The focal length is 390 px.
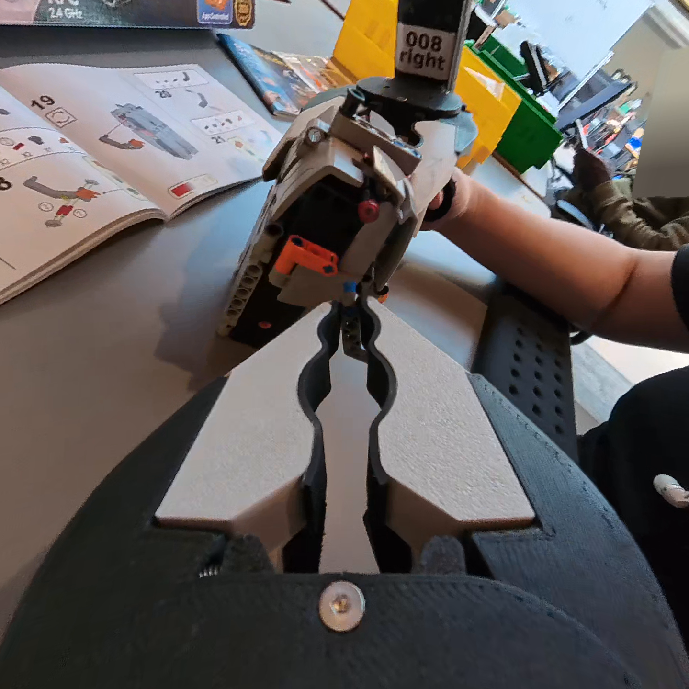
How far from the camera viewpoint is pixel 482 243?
369 millimetres

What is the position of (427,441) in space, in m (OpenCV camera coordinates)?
(0.017, 0.020, 0.078)

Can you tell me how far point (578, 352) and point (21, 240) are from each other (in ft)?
8.498

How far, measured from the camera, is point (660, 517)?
243mm

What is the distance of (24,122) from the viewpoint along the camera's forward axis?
19.3cm

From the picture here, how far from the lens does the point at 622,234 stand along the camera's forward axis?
3.481ft

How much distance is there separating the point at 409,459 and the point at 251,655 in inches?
1.54

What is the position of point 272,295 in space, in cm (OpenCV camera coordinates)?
(-3.3, -2.3, 18.0)

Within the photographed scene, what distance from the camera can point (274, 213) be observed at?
15.0 centimetres

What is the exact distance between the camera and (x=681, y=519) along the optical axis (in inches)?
9.18

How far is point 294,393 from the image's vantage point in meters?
0.091

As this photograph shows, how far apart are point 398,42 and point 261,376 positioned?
0.273 meters

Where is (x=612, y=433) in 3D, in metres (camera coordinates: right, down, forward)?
(0.229, 0.075, 0.324)

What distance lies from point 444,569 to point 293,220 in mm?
132

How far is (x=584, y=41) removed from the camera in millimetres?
2993

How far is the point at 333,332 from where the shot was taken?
4.99 inches
